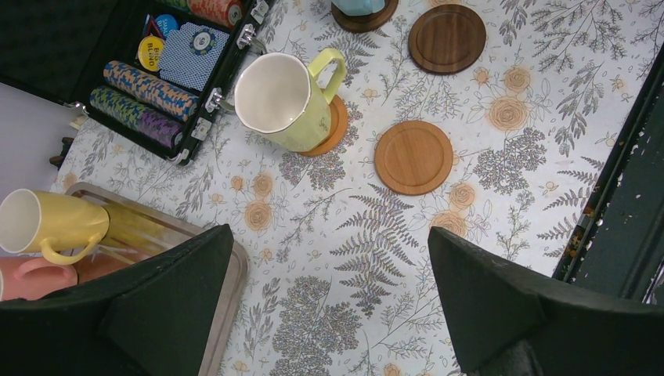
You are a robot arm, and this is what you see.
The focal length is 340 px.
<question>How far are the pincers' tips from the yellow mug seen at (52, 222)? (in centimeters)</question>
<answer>The yellow mug seen at (52, 222) is 44.6 cm away.</answer>
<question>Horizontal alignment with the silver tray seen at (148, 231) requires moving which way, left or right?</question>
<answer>Should be left.</answer>
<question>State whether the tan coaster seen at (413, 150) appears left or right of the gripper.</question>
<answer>Confirmed: right.</answer>
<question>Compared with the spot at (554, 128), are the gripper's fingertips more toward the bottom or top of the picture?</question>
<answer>The gripper's fingertips are nearer the bottom of the picture than the spot at (554, 128).</answer>
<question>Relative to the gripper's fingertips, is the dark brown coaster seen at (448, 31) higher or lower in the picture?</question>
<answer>In the picture, the dark brown coaster seen at (448, 31) appears higher than the gripper's fingertips.</answer>
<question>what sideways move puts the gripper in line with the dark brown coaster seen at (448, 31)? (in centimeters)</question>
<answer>14.0 cm right.</answer>
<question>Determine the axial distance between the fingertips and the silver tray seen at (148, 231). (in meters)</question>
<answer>0.187 m ahead.</answer>
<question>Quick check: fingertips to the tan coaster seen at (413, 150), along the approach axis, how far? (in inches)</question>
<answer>Something like 8.3 in.</answer>
